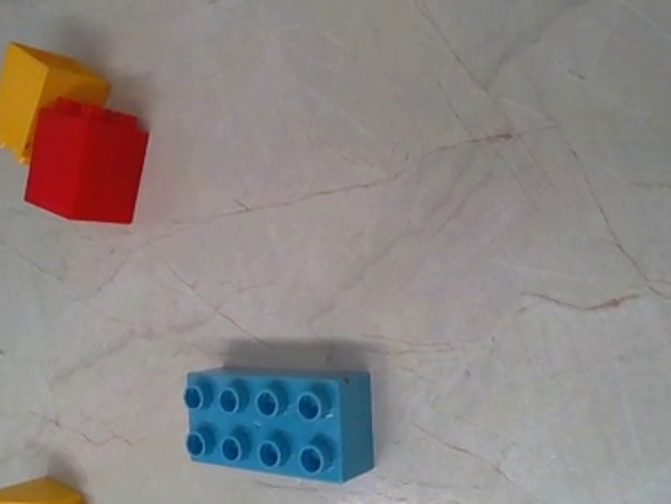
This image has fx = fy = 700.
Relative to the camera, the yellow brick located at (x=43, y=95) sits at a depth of 28 cm.
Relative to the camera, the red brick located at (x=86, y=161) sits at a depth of 26 cm.
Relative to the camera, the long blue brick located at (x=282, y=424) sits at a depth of 22 cm.
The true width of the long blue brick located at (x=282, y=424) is 3 cm.
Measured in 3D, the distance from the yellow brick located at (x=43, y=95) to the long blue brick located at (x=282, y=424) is 16 cm.
